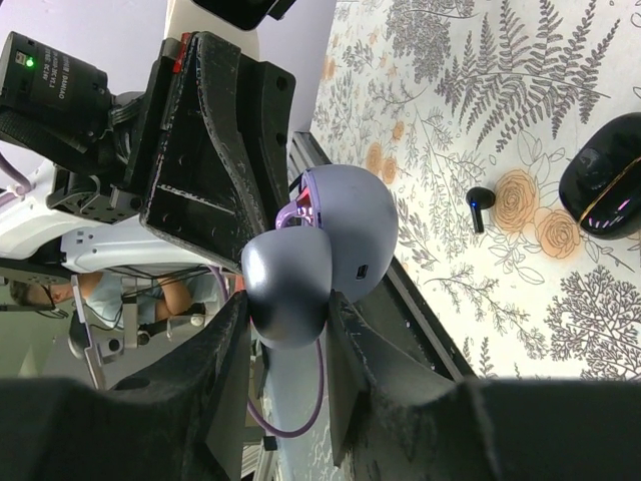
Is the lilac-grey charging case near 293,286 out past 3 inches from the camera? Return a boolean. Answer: True
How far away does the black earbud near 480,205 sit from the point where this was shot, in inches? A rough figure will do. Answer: 12 inches.
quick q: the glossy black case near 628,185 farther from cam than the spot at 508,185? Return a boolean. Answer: False
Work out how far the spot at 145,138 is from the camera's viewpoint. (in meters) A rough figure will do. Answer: 0.21 meters.
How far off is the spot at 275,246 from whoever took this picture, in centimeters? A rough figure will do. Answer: 12 centimeters.
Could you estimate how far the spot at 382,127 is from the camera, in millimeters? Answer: 462 millimeters.
